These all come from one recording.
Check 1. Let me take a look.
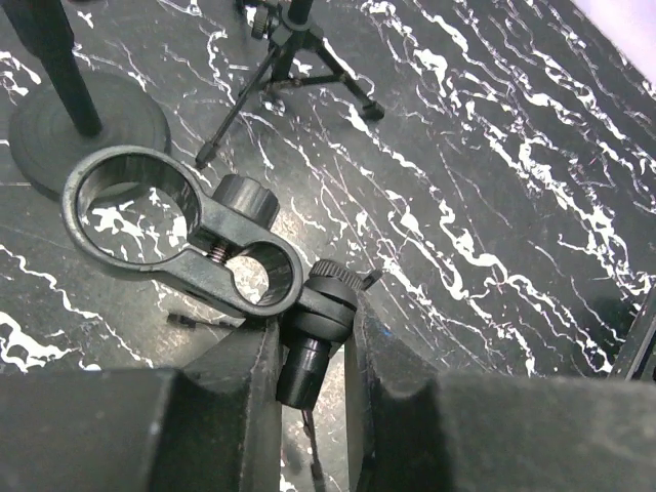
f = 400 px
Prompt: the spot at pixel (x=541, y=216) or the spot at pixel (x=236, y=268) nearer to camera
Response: The spot at pixel (x=236, y=268)

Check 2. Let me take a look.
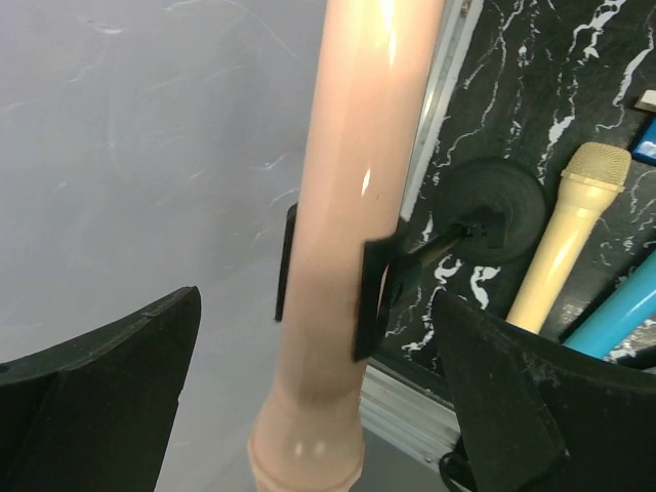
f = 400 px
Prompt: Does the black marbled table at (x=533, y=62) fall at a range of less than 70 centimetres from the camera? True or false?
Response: True

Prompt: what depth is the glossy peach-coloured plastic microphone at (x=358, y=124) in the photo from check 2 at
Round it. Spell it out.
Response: Eleven centimetres

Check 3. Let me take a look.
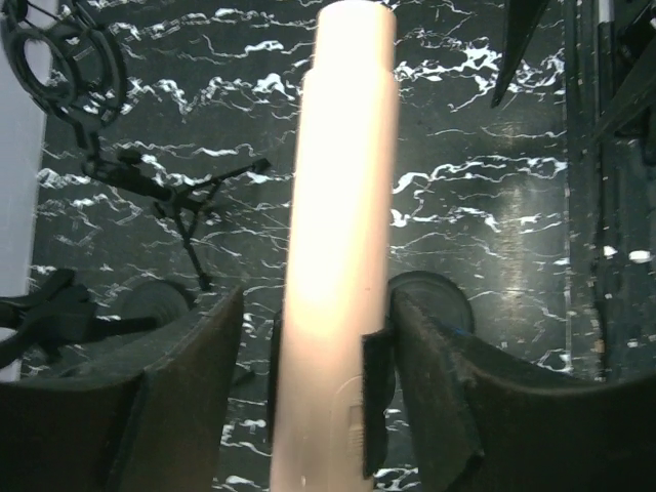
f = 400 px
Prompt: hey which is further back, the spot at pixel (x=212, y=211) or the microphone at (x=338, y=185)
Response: The spot at pixel (x=212, y=211)

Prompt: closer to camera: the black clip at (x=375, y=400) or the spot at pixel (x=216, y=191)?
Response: The black clip at (x=375, y=400)

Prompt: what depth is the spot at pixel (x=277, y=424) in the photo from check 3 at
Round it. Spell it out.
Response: Twelve centimetres

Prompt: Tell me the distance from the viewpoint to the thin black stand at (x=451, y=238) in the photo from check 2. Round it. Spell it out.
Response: Twenty-eight centimetres

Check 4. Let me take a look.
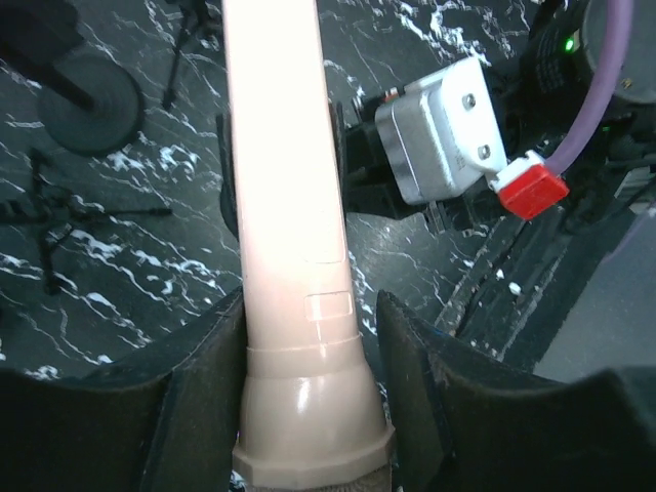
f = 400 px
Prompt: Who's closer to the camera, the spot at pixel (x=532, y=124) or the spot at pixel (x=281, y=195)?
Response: The spot at pixel (x=281, y=195)

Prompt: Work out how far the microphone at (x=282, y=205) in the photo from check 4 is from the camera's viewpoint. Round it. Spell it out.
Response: Twelve centimetres

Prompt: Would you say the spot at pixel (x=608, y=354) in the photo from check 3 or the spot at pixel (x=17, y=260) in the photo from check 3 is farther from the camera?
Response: The spot at pixel (x=17, y=260) in the photo from check 3

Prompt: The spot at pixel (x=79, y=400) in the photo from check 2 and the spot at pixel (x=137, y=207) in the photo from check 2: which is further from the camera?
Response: The spot at pixel (x=137, y=207) in the photo from check 2

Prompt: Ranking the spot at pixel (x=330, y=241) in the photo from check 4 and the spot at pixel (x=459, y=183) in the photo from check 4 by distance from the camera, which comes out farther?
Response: The spot at pixel (x=459, y=183) in the photo from check 4

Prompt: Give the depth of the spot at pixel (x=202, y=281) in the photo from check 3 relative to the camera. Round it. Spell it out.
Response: Fifty centimetres

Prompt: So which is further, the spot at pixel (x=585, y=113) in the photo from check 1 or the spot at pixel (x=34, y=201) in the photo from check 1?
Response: The spot at pixel (x=585, y=113) in the photo from check 1

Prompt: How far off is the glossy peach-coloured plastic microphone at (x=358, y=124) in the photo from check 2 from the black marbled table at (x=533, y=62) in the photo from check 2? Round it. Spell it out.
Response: Thirty-seven centimetres

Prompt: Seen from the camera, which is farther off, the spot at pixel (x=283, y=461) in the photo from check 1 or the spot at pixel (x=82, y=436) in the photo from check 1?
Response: The spot at pixel (x=283, y=461) in the photo from check 1

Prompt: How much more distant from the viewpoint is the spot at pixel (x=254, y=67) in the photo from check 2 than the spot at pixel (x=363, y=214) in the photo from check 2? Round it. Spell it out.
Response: Fourteen centimetres

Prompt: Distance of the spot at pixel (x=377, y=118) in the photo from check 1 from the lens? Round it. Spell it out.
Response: Thirty-nine centimetres

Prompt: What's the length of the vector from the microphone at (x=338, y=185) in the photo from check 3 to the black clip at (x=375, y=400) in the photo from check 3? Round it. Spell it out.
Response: Six centimetres

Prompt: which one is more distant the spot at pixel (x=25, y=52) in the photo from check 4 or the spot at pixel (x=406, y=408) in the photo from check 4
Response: The spot at pixel (x=25, y=52) in the photo from check 4

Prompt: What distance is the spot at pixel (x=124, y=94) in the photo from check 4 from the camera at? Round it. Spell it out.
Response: Forty-four centimetres

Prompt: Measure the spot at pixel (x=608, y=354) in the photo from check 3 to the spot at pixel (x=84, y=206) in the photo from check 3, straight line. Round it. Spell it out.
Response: Sixty-eight centimetres

